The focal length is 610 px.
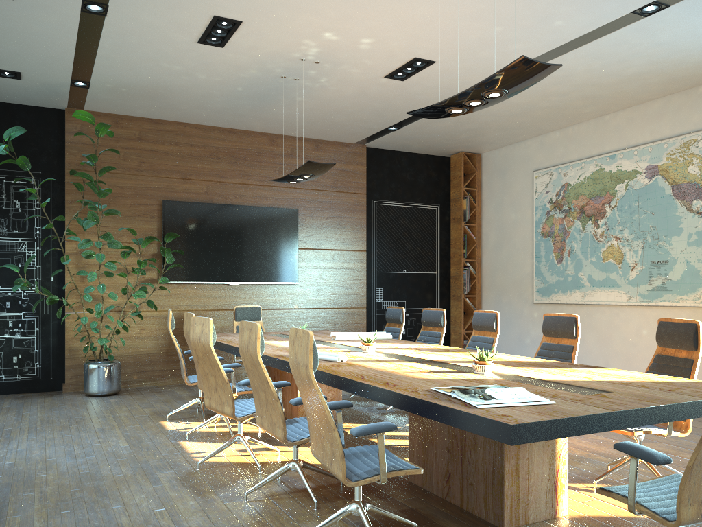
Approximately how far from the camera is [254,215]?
9.04 metres

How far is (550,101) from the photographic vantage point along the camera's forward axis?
770 centimetres

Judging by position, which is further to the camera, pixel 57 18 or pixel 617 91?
pixel 617 91

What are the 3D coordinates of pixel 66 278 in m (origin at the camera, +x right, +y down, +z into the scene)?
(-3.73, -0.17, 7.95)

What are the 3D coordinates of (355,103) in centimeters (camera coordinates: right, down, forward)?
(6, -240, 779)

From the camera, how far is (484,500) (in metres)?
3.48

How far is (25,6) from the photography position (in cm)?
512

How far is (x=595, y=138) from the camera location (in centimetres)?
843

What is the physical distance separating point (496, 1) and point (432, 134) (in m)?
4.24

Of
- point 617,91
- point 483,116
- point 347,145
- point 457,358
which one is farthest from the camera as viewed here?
point 347,145

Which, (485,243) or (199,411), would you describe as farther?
(485,243)

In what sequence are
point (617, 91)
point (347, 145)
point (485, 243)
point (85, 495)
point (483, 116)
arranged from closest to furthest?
point (85, 495) → point (617, 91) → point (483, 116) → point (347, 145) → point (485, 243)

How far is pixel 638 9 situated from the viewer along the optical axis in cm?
517

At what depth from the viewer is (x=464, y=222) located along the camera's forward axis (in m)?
10.4

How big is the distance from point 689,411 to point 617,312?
5.65m

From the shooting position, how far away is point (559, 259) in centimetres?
899

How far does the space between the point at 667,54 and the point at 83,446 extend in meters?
6.70

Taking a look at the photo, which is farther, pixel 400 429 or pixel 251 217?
pixel 251 217

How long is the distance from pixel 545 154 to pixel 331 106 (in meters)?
3.51

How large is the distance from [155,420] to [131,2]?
3886 mm

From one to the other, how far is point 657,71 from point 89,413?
23.6 feet

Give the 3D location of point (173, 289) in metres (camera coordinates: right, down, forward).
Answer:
(-2.51, -0.02, 8.57)

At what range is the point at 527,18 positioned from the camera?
5.34m
